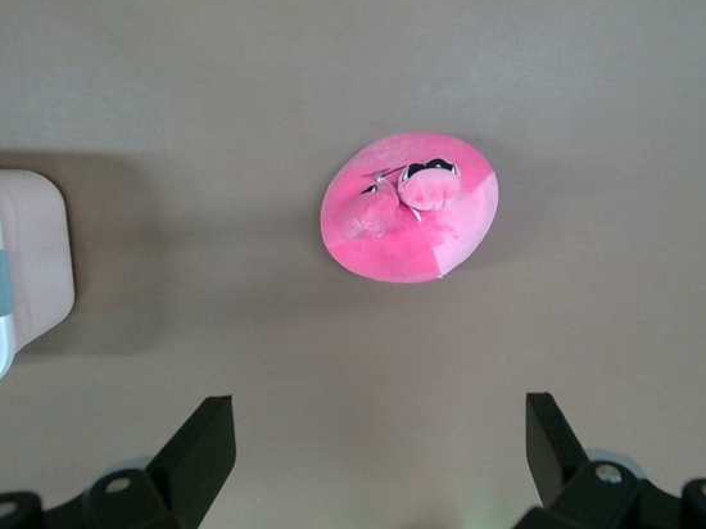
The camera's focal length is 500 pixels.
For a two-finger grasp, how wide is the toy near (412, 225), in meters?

0.179 meters

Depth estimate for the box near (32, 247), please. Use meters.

0.518 meters

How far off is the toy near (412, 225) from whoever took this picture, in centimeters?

44.7 centimeters

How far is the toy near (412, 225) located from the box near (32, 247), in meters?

0.408 meters

